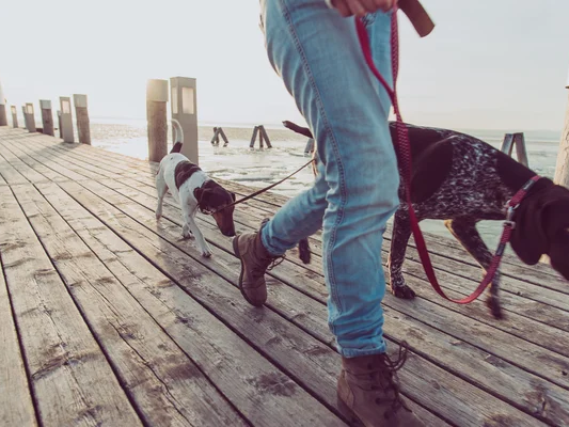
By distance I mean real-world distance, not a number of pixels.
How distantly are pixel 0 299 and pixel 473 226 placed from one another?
2552mm

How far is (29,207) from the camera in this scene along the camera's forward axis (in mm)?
3924

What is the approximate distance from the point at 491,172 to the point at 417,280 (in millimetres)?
785

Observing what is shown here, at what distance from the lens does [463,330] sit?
5.77 ft

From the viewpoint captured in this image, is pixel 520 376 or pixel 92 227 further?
pixel 92 227

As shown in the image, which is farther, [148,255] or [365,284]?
[148,255]

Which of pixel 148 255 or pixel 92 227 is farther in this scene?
pixel 92 227

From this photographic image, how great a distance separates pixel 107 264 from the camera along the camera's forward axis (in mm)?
2446

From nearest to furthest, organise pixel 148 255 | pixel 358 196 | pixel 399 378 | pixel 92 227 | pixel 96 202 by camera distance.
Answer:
pixel 358 196, pixel 399 378, pixel 148 255, pixel 92 227, pixel 96 202

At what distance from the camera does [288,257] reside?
8.79 feet

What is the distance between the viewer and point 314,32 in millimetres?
1067

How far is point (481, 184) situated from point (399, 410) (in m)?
1.27

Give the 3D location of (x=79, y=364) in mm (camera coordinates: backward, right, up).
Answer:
(-1453, -774, -571)

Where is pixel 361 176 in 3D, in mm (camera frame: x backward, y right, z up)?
(-1094, 224, 107)

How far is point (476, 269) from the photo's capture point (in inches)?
98.4

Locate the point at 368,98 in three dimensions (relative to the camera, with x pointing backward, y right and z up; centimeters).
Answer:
(-111, 25, 34)

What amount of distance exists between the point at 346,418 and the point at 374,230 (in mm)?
614

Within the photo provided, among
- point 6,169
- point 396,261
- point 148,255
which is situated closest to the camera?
point 396,261

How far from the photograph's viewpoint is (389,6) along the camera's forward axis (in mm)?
943

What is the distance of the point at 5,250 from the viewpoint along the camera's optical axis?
2.66m

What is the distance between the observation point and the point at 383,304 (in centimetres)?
199

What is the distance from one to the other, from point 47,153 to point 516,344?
33.3ft

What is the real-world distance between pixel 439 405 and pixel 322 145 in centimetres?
96
